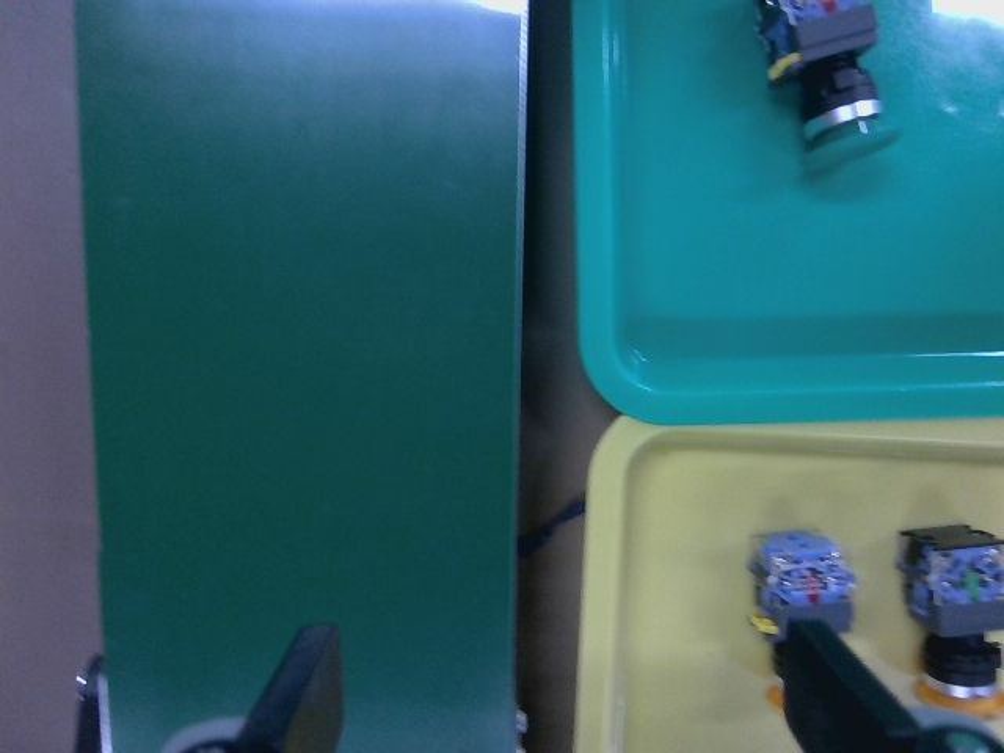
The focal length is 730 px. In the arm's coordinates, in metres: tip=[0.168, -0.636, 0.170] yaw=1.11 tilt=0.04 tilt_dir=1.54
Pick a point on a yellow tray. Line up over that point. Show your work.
Yellow tray: pixel (675, 662)
Going straight down, the gripper lands at: (521, 476)
Error right in the image ≈ 0.070 m
Error up in the image ≈ -0.090 m
Image right, in the arm's axes = (cos(yaw), sin(yaw)) = (cos(1.11), sin(1.11)) = (0.445, 0.896)
Image up, in the arm's axes = (-sin(yaw), cos(yaw)) = (-0.896, 0.445)
Move = error right * image right + error up * image up = 0.070 * (0.445, 0.896) + (-0.090) * (-0.896, 0.445) = (0.112, 0.023) m
Target = tip + move = (0.168, -0.636) + (0.112, 0.023) = (0.280, -0.613) m
Distance to move = sqrt(0.112^2 + 0.023^2) = 0.114 m
Lined up to begin with (within 0.02 m)? 0.114 >= 0.02, so no
